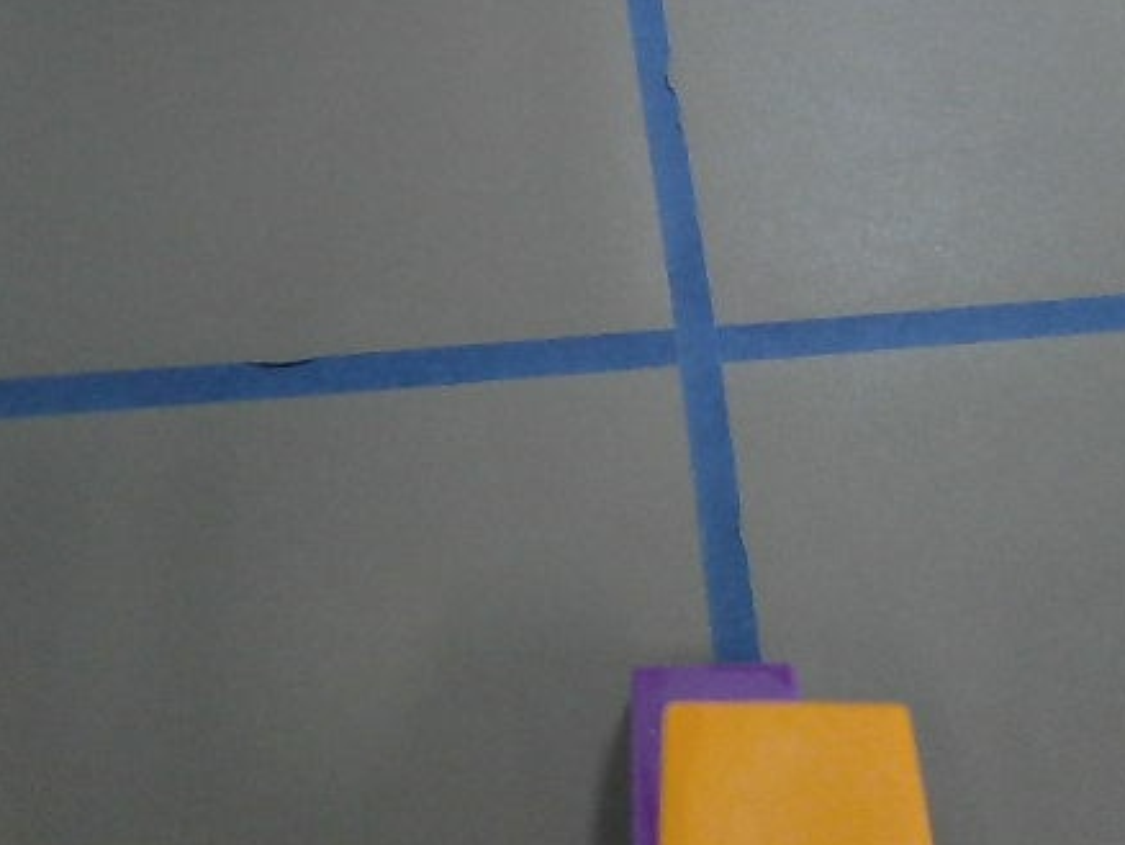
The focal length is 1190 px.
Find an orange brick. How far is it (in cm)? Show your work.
Position in the image: (794, 807)
Endpoints: (661, 818), (928, 818)
Span in pixels = 928 - 661 = 267 px
Actual span ≈ 3.6 cm
Distance = focal length * actual span / span in pixels = 1190 * 3.6 / 267 = 16.0 cm
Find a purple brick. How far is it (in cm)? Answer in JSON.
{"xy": [656, 684], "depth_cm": 22.3}
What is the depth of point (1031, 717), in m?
0.24
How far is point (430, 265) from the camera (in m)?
0.29
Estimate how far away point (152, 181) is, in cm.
29.9
